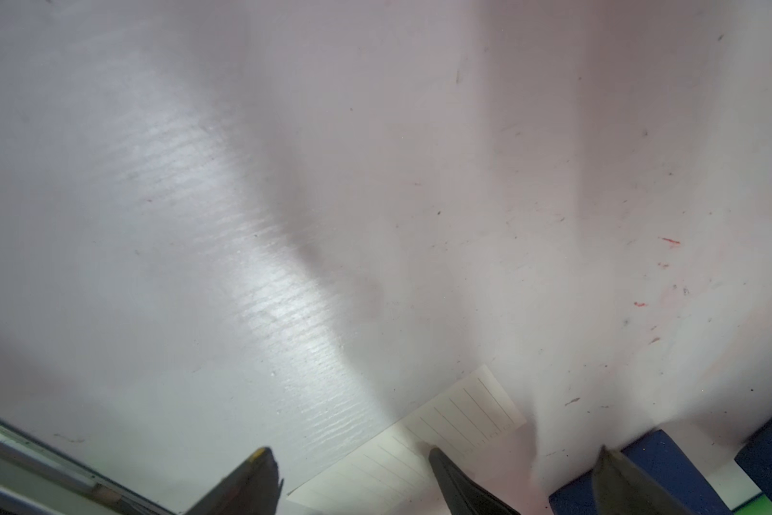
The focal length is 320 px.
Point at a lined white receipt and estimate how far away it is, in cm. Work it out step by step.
Location: (383, 472)
Endpoints: (326, 514), (506, 394)
Size in the image = √((506 − 326)² + (514 − 394)²) = 216 px
Real size ≈ 13.9 cm
Depth = focal length × real size / size in the image = 320 × 13.9 / 216 = 20.6 cm
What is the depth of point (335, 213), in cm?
11.7
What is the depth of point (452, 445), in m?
0.21
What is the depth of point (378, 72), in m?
0.10
